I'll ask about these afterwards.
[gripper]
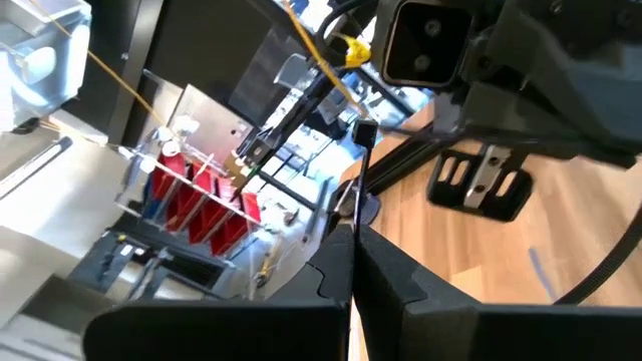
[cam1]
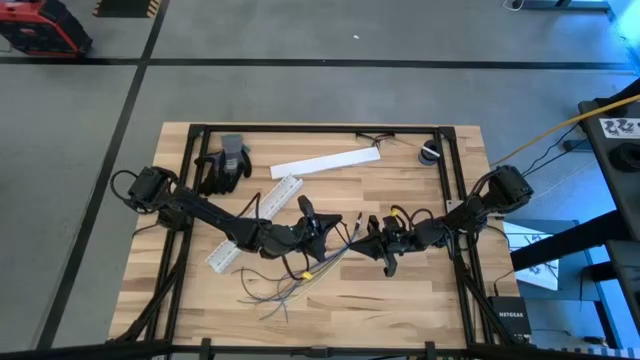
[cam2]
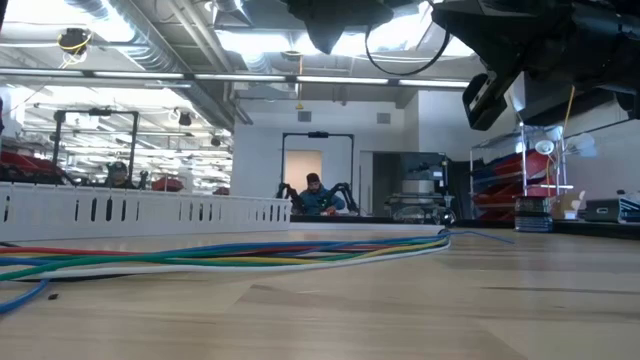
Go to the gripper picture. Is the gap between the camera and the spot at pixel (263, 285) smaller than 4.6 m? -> Yes.
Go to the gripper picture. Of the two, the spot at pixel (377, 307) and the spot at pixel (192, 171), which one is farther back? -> The spot at pixel (192, 171).
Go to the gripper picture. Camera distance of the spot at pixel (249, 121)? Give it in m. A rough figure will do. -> 3.8 m.
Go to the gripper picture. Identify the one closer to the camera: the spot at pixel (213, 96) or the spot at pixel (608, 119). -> The spot at pixel (608, 119).
